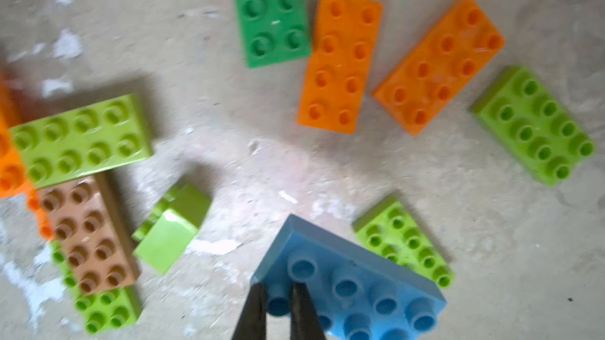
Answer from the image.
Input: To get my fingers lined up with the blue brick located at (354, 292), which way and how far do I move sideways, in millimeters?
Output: 25 millimeters to the right
